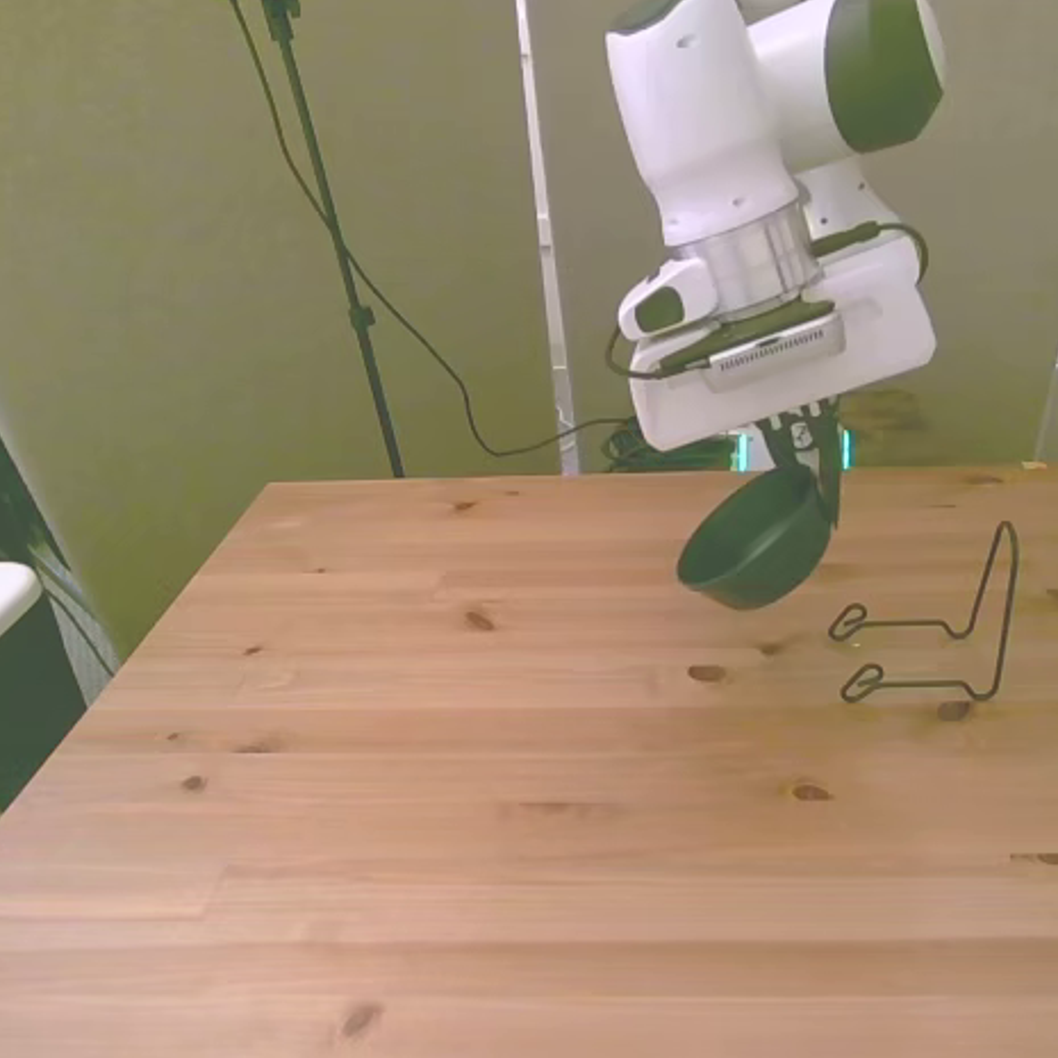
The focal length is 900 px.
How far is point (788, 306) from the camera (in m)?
0.553
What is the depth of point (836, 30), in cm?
52.3
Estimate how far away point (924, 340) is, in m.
0.566
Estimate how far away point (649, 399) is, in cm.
59.0
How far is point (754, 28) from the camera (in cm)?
56.0
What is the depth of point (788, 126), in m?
0.555
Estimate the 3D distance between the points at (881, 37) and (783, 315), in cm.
16.1
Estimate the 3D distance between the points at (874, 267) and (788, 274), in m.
0.057
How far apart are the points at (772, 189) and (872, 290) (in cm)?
8.9
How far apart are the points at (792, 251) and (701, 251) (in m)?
0.054
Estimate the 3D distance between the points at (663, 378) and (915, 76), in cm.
23.0
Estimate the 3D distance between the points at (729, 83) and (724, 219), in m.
0.070
